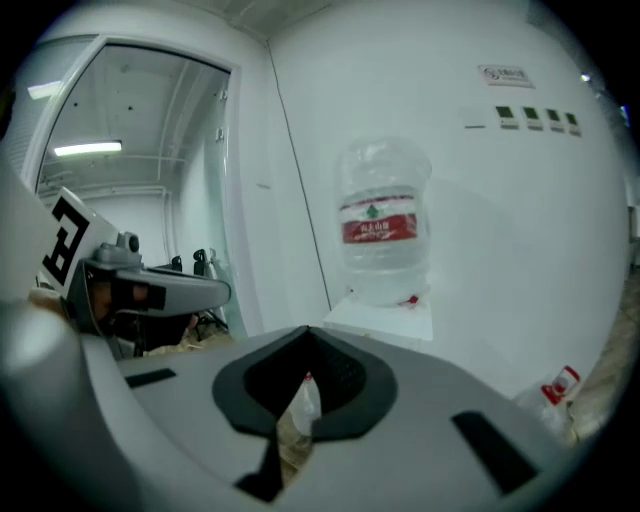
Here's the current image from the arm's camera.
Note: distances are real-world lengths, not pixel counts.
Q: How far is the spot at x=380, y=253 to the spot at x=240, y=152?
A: about 84.3 cm
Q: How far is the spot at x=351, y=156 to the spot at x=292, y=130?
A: about 57.5 cm
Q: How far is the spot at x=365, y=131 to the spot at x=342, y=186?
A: about 35.4 cm
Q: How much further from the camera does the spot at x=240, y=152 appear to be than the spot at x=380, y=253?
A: about 32.6 cm
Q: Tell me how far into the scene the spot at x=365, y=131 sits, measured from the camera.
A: about 48.4 cm
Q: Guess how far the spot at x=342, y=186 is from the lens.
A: about 37.0 cm
